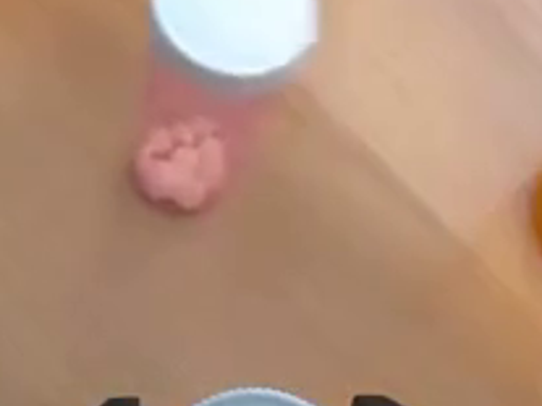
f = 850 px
Input: Quick one: the point at 145,305 or the point at 263,95, which is farther out from the camera?
Output: the point at 145,305
Input: I'm checking: the point at 519,90 further than 500 mm from the camera? Answer yes or no.
Output: no
Input: Please give distance of the point at 150,200 from the point at 496,1. Answer in millimetres.
Output: 106 mm
Input: How much distance separates the camera from the point at 496,1, in millimetres?
Output: 230 mm
Input: Which lies at a shorter distance from the camera: the point at 229,58 or the point at 150,200?
Output: the point at 229,58
Input: distance from camera to the white cap located at 226,35, in millimetres?
Output: 133 mm
